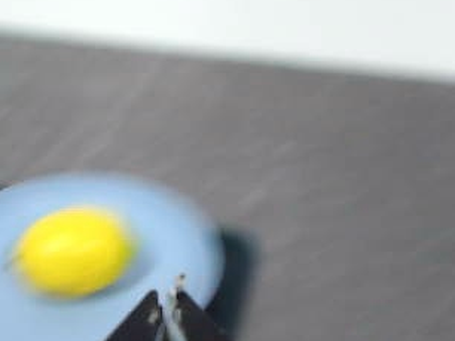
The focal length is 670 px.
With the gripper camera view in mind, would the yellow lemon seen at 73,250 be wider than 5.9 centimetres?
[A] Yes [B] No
A
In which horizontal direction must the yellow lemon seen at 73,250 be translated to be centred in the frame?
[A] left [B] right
B
